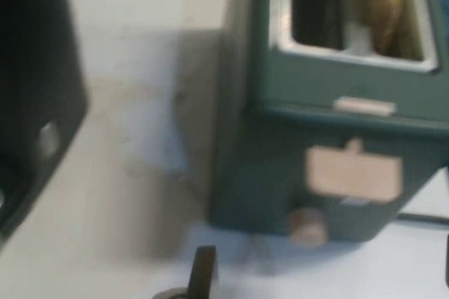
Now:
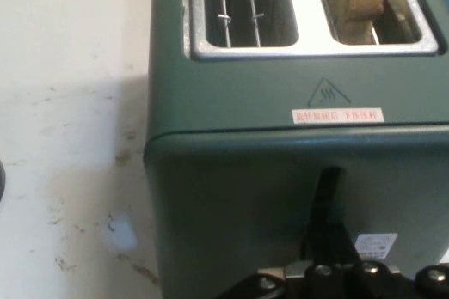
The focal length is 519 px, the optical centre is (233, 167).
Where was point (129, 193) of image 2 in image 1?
[183, 126]
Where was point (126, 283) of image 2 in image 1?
[179, 192]
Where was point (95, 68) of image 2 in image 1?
[159, 17]
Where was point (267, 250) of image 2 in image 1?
[297, 182]
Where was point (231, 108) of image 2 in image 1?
[300, 89]
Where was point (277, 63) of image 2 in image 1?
[331, 62]
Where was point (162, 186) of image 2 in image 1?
[247, 131]
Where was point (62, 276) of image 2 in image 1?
[132, 179]
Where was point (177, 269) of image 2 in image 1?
[233, 186]
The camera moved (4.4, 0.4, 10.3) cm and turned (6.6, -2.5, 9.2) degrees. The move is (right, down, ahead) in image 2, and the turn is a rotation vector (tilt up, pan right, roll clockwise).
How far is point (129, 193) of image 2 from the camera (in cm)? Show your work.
Match in image 1: (183, 126)
Lens distortion: small
With the camera's turn undone = (183, 126) rotated by (-6.6, 2.5, -9.2) degrees = (205, 192)
Shift in x = 205 - 129 = 76 px
Pixels from centre = 205 - 233 = -28 px
Depth = (focal length * move right - pixels from centre * move ahead) / shift = (519 * 4.4 - (-28) * 10.3) / 76 = (2283.6 - (-288.4)) / 76 = 2572 / 76 = 33.8 cm
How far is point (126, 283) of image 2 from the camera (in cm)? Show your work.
Match in image 1: (179, 192)
Lens distortion: small
With the camera's turn undone = (179, 192) rotated by (-6.6, 2.5, -9.2) degrees = (211, 259)
Shift in x = 211 - 126 = 85 px
Pixels from centre = 211 - 233 = -22 px
Depth = (focal length * move right - pixels from centre * move ahead) / shift = (519 * 4.4 - (-22) * 10.3) / 85 = (2283.6 - (-226.6)) / 85 = 2510.2 / 85 = 29.5 cm
